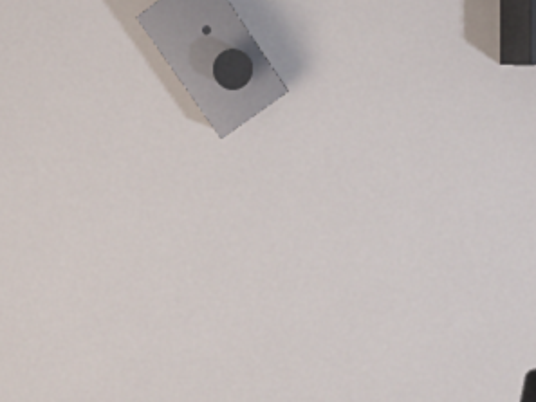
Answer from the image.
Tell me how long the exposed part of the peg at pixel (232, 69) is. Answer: 24 millimeters
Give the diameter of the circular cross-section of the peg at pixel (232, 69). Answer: 21 millimeters
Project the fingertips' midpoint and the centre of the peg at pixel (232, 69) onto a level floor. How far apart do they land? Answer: 52 millimeters
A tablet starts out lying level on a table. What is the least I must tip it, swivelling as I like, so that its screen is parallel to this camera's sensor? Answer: 11°
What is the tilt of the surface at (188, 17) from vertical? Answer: 90°
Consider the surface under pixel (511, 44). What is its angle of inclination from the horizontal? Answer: 90°
